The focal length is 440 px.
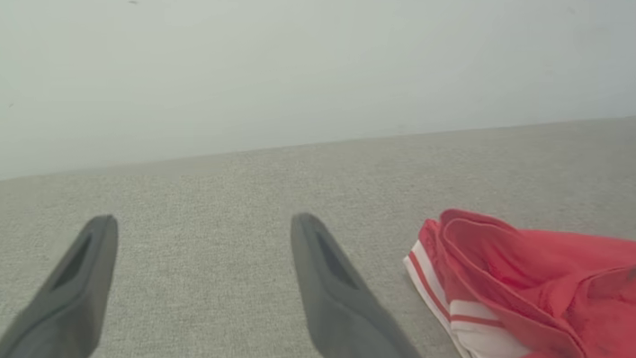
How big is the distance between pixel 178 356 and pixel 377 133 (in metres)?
0.542

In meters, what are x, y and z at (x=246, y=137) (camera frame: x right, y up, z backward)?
(-0.110, 0.066, -0.683)

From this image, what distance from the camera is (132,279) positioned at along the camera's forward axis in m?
0.292

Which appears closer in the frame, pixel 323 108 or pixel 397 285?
pixel 397 285

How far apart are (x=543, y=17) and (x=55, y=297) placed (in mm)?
762

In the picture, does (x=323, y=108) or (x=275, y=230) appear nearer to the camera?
(x=275, y=230)

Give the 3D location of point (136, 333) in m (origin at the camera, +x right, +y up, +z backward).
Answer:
(-0.109, -0.095, -0.251)

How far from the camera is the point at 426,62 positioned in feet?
2.267

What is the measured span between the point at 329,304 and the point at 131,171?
434mm

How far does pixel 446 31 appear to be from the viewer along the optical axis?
676 mm

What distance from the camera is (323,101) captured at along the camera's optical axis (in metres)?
0.684

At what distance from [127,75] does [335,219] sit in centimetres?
41.8

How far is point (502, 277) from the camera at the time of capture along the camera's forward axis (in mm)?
257

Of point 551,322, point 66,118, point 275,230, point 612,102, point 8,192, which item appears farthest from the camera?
point 612,102

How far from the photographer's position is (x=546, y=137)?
0.515 metres

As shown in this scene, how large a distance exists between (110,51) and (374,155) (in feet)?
1.295

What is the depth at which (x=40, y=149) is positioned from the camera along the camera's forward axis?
0.626 metres

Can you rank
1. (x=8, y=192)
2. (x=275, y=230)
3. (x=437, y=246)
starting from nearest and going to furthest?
(x=437, y=246) → (x=275, y=230) → (x=8, y=192)

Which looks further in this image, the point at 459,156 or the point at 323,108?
the point at 323,108

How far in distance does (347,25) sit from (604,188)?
1.229 ft

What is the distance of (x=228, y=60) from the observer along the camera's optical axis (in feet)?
2.059

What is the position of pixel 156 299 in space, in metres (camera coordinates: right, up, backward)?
(-0.105, -0.080, -0.276)

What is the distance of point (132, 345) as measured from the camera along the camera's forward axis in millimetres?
243
